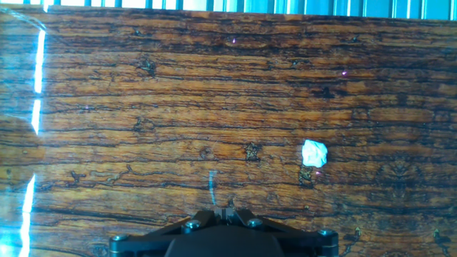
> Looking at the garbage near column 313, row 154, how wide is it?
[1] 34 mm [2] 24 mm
[1]
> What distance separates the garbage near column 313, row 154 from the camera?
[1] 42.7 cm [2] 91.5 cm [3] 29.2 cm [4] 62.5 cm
[1]
